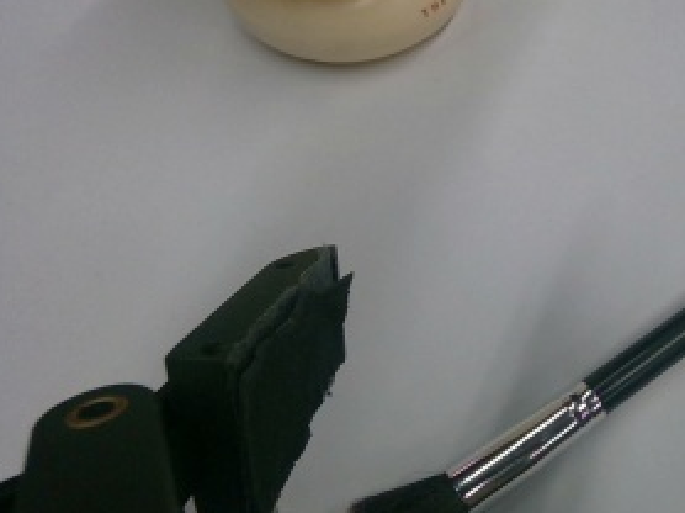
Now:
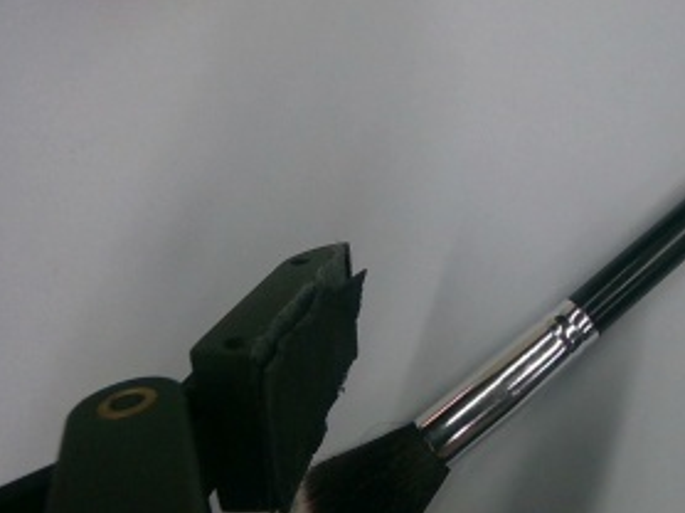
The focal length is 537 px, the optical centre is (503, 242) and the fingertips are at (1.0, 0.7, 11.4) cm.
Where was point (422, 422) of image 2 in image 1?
[452, 473]
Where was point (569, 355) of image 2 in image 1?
[579, 429]
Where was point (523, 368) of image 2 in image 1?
[539, 436]
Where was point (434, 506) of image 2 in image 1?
out of view
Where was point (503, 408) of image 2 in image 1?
[521, 467]
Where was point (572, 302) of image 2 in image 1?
[585, 383]
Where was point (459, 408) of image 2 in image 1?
[484, 463]
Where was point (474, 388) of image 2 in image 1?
[497, 448]
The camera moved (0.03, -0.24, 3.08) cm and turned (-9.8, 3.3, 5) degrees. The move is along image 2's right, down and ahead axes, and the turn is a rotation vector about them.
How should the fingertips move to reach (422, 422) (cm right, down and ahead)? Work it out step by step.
In image 1: (452, 473)
Lens distortion: small
With the camera's turn undone = (452, 473) rotated by (9.8, -3.3, -5) degrees = (440, 376)
Shift in y = 376 − 422 = -46 px
Pixels from centre = 376 − 242 = 134 px
Depth = (focal length × move down − pixels from centre × move ahead) / shift = (537 × (-0.24) − 134 × 3.08) / (-46) = (-128.88 − 412.72) / (-46) = -541.6 / (-46) = 11.8 cm
Right of the camera = (x − centre x) × depth / focal length = (422 − 503) × 11.8 / 537 = -1.8 cm
Down from the camera = (y − centre y) × depth / focal length = (422 − 242) × 11.8 / 537 = 4.0 cm
From the fingertips = (right, down, depth) − fingertips = (-1.8, 4.0, 11.8) − (1.0, 0.7, 11.4) = (-2.8, 3.3, 0.4) cm
Between the fingers? no
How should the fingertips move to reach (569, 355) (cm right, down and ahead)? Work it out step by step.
In image 1: (579, 429)
Lens distortion: small
With the camera's turn undone = (579, 429) rotated by (9.8, -3.3, -5) degrees = (556, 325)
Shift in y = 325 − 355 = -30 px
Pixels from centre = 325 − 242 = 83 px
Depth = (focal length × move down − pixels from centre × move ahead) / shift = (537 × (-0.24) − 83 × 3.08) / (-30) = (-128.88 − 255.64) / (-30) = -384.52 / (-30) = 12.8 cm
Right of the camera = (x − centre x) × depth / focal length = (569 − 503) × 12.8 / 537 = 1.6 cm
Down from the camera = (y − centre y) × depth / focal length = (355 − 242) × 12.8 / 537 = 2.7 cm
From the fingertips = (right, down, depth) − fingertips = (1.6, 2.7, 12.8) − (1.0, 0.7, 11.4) = (0.6, 2.0, 1.4) cm
Between the fingers? no
